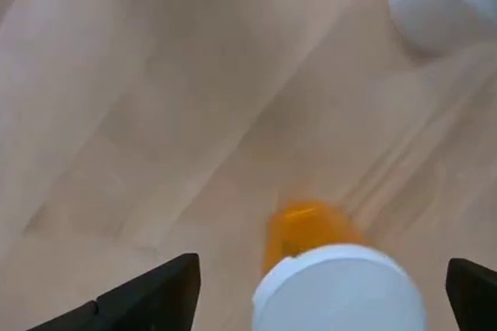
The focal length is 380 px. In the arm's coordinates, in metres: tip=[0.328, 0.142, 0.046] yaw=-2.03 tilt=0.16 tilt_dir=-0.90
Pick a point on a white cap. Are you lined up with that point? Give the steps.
White cap: pixel (337, 320)
Going straight down, the gripper lands at: (330, 277)
Offset right in the image ≈ -0.001 m
Offset up in the image ≈ -0.004 m
Image right, in the arm's axes = (cos(yaw), sin(yaw)) = (cos(-2.03), sin(-2.03)) = (-0.443, -0.896)
Image up, in the arm's axes = (-sin(yaw), cos(yaw)) = (0.896, -0.443)
Move = offset right × image right + offset up × image up = -0.001 × (-0.443, -0.896) + (-0.004) × (0.896, -0.443) = (-0.003, 0.003) m
Target = tip + move = (0.328, 0.142) + (-0.003, 0.003) = (0.325, 0.145) m
Length of the move = √((-0.003)² + 0.003²) = 0.004 m
Lined up (within 0.02 m)? 0.004 < 0.02, so yes
